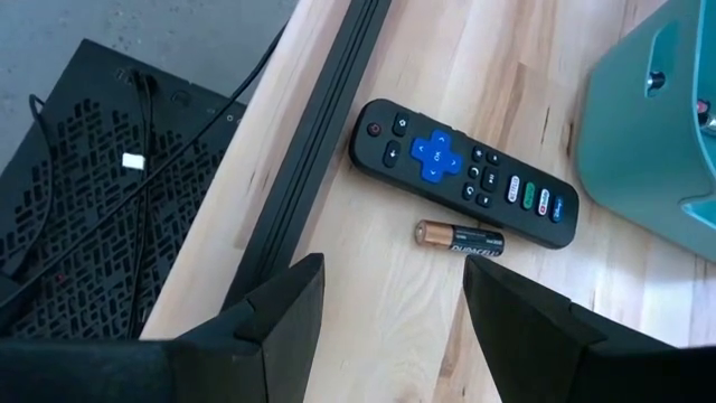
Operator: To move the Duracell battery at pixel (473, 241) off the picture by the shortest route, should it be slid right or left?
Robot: right
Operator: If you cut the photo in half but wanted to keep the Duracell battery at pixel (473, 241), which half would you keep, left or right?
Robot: right
